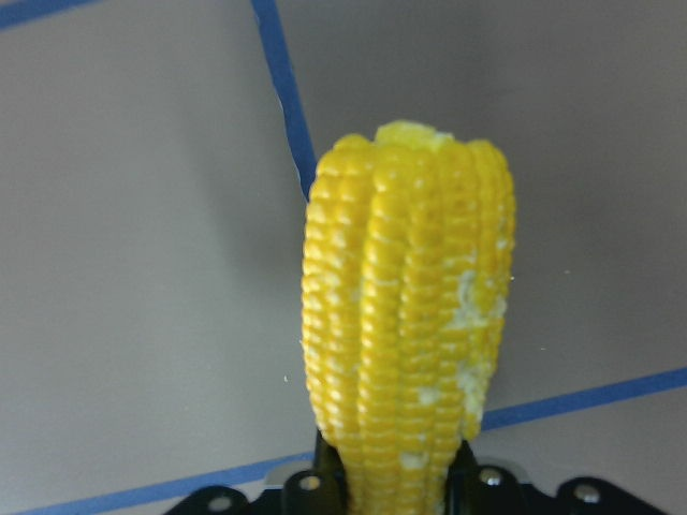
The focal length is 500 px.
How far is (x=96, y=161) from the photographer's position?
233mm

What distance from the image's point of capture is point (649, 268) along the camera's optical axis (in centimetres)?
23.6

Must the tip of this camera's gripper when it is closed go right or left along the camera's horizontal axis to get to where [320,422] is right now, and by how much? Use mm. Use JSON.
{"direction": "left", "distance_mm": 19}

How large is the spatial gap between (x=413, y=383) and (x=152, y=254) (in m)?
0.168

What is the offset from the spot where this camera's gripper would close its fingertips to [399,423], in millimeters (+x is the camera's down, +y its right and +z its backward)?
(-18, 1, 40)

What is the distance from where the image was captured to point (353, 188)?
0.363ft

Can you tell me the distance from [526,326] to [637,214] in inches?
2.87

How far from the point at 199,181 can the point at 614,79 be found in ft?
0.636

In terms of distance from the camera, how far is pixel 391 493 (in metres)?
0.126

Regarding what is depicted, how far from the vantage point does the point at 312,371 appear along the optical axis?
4.89 inches

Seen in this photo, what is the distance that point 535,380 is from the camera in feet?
0.814

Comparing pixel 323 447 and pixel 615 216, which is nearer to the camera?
pixel 323 447

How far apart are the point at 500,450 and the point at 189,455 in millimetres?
162

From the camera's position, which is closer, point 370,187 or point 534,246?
point 370,187

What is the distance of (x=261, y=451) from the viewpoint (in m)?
0.259

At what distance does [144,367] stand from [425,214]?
19.6 cm

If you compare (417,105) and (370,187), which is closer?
(370,187)

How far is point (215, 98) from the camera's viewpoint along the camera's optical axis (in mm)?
227

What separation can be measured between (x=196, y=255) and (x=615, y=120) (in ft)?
0.668

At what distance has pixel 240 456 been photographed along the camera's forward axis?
0.853ft

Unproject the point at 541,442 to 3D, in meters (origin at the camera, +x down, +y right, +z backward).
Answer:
(0.094, 0.100, -0.254)

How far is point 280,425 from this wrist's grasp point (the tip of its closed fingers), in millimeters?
110

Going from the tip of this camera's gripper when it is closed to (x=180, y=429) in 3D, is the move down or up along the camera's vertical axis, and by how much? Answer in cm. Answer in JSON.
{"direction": "down", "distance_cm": 3.1}

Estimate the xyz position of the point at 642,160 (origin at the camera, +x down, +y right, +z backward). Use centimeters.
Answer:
(-4.5, 13.5, -22.7)

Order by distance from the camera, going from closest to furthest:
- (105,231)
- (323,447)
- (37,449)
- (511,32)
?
(323,447), (511,32), (105,231), (37,449)

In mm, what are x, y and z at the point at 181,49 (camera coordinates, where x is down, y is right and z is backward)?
(-94, -74, -223)

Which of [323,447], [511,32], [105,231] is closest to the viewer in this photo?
[323,447]
